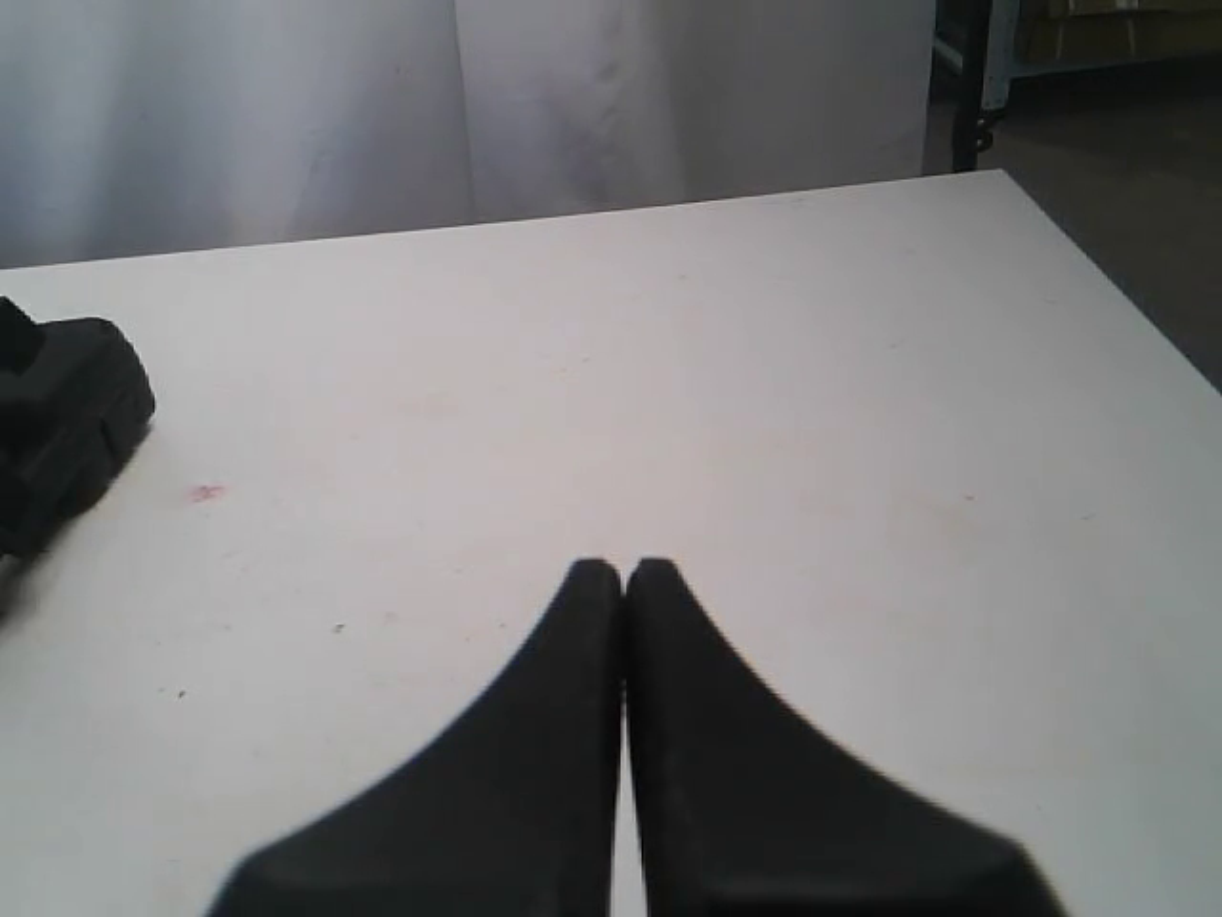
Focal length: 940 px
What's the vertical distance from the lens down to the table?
The camera is at 26.6 cm.
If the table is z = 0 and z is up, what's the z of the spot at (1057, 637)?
It's 0.0 cm up.
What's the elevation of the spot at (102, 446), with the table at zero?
It's 2.5 cm up.
